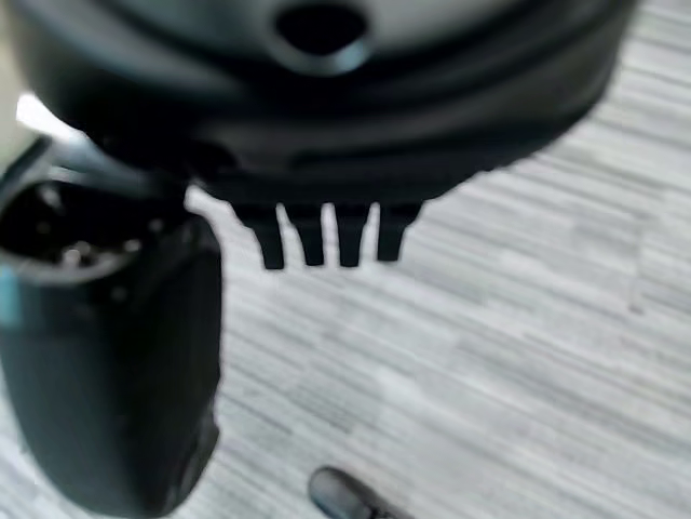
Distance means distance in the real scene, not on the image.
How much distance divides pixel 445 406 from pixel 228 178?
589mm

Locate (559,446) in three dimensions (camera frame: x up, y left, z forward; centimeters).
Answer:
(-27.7, -34.1, 51.4)

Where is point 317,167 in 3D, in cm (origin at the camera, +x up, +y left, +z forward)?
(2.1, 0.5, 6.7)

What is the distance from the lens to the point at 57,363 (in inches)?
2.67

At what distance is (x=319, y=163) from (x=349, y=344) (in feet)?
1.90

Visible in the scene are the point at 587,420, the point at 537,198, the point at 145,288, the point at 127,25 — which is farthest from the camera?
the point at 537,198

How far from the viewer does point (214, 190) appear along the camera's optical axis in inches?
2.88

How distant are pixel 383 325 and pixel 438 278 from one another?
14.7cm

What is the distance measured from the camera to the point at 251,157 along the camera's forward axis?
64mm

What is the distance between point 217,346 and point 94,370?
0.111 feet

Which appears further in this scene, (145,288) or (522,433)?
(522,433)

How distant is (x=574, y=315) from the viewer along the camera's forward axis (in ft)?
1.91

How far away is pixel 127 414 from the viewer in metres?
0.08

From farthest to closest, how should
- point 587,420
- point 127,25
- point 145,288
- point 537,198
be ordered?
point 537,198 → point 587,420 → point 145,288 → point 127,25

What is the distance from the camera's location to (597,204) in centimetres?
66.0

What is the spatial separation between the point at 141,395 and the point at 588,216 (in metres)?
0.80

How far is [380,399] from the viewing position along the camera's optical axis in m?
0.58

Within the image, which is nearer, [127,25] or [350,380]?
[127,25]

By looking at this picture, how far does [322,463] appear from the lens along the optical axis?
55.4 centimetres

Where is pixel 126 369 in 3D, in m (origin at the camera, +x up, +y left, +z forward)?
(-0.023, 0.051, 0.076)

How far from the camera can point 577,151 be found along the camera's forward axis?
2.334ft

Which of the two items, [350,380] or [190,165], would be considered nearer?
[190,165]
